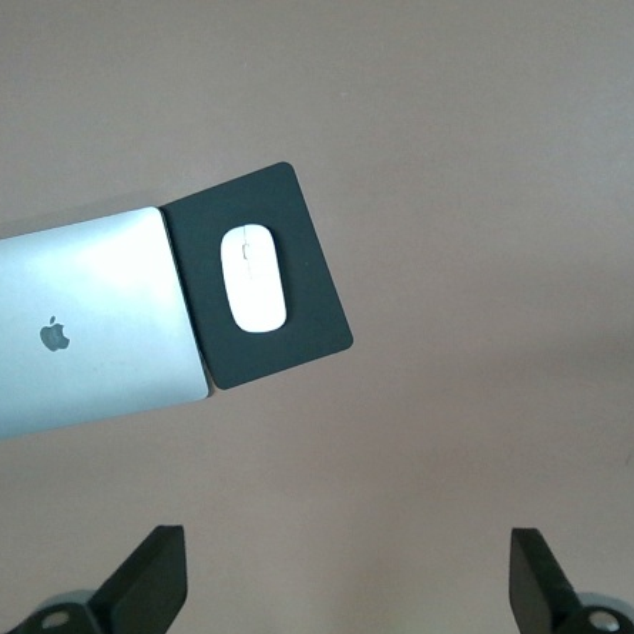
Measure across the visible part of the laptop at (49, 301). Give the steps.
Actual size ≈ 20.9 cm
Edges: (35, 233), (76, 422)
Size in the image = √((76 - 35)² + (422 - 233)²) = 193 px
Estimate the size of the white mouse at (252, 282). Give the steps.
Actual size ≈ 11.1 cm
Edges: (243, 226), (261, 332)
Size in the image = √((261 - 243)² + (332 - 226)²) = 108 px
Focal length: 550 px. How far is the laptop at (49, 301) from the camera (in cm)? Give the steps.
Depth = focal length × actual size / size in the image = 550 × 20.9 / 193 = 59.6 cm
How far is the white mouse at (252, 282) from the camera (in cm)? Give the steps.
Depth = focal length × actual size / size in the image = 550 × 11.1 / 108 = 56.5 cm
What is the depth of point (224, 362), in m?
0.608
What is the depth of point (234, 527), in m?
0.647
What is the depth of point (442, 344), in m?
0.607
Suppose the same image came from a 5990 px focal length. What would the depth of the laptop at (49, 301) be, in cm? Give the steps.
Depth = focal length × actual size / size in the image = 5990 × 20.9 / 193 = 648.7 cm
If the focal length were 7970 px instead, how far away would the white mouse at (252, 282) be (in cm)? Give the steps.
Depth = focal length × actual size / size in the image = 7970 × 11.1 / 108 = 819.1 cm
